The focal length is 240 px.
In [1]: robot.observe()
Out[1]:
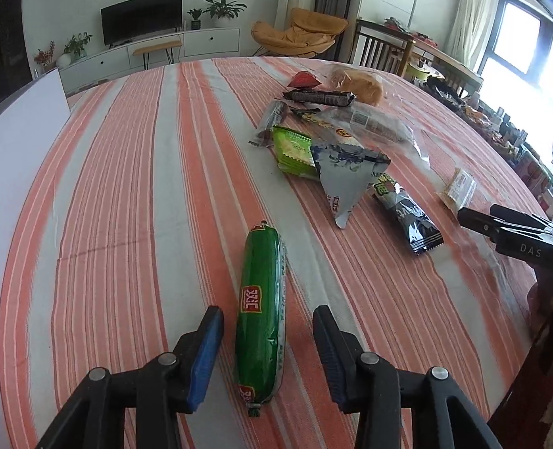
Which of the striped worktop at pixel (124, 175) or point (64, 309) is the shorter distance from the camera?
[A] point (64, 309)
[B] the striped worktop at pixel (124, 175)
[A]
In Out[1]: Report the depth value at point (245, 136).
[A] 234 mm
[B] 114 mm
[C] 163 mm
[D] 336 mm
[A]
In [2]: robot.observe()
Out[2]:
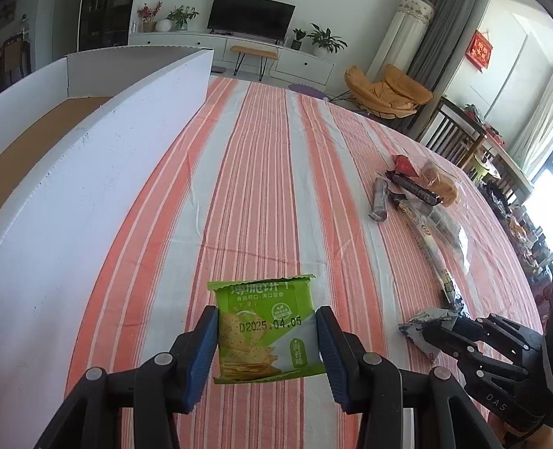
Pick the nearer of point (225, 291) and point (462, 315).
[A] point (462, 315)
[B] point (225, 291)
[B]
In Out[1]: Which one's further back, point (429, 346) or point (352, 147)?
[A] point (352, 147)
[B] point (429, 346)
[A]
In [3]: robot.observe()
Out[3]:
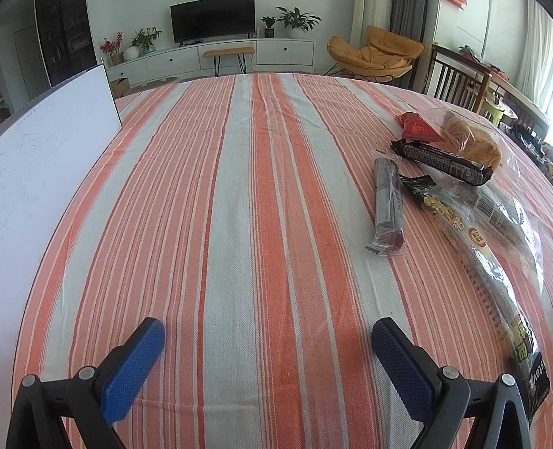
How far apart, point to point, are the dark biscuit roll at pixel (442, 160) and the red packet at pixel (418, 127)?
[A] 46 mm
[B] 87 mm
[A]
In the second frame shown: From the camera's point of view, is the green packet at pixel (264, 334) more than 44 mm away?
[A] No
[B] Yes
[B]
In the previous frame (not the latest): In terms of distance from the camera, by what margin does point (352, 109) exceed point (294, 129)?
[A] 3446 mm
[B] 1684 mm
[B]
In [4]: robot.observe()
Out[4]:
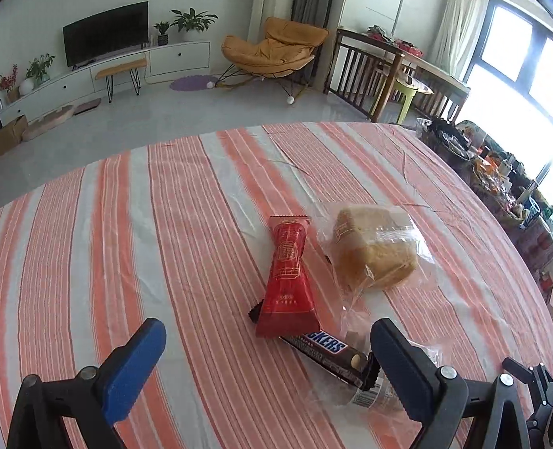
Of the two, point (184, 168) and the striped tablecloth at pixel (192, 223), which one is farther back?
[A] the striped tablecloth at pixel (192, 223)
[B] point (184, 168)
[B]
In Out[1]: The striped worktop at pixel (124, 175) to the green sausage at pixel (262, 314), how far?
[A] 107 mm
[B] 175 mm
[B]
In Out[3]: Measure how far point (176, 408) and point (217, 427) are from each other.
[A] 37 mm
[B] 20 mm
[B]
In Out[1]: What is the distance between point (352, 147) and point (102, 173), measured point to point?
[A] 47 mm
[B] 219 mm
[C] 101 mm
[B]
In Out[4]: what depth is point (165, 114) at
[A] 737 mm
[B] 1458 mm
[B]
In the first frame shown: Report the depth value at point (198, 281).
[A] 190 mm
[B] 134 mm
[B]
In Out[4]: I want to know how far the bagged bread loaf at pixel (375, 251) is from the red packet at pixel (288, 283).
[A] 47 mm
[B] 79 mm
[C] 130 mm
[B]
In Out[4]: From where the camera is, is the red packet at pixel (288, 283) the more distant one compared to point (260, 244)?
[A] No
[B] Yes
[A]
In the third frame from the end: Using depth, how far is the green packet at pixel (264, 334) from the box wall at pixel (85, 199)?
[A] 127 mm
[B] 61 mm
[A]
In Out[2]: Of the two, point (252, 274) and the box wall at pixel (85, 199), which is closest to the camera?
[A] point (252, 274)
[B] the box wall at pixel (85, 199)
[B]
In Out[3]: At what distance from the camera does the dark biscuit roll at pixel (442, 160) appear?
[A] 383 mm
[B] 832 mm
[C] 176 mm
[C]
